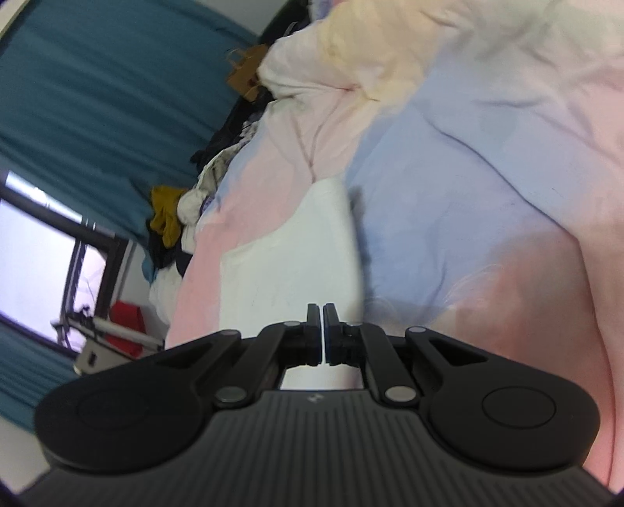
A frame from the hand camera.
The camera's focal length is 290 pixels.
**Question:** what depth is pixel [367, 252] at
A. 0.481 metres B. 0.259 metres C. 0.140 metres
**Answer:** B. 0.259 metres

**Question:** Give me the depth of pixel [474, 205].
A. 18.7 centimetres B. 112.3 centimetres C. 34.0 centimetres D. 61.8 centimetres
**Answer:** A. 18.7 centimetres

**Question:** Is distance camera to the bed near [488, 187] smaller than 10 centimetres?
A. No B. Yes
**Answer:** A. No

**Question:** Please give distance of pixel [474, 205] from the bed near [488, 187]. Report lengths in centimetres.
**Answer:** 1.7 centimetres

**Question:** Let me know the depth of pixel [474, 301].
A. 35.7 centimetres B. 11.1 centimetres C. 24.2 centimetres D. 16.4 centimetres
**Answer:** D. 16.4 centimetres

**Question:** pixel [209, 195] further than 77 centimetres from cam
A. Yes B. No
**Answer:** A. Yes

